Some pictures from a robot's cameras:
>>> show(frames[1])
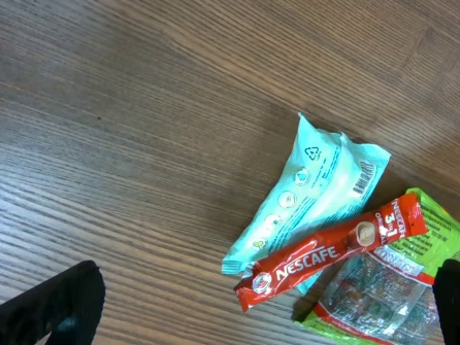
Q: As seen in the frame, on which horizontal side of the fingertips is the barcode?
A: Right
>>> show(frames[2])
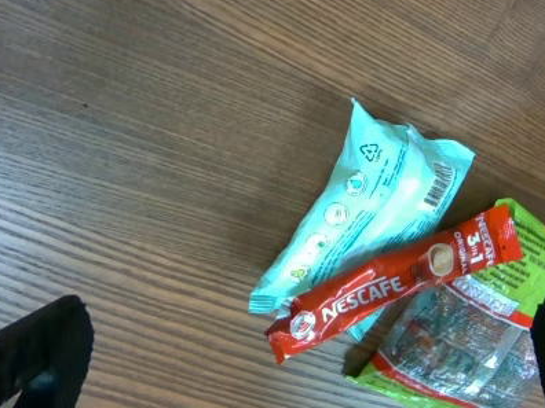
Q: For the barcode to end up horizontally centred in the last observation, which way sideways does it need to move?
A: Left
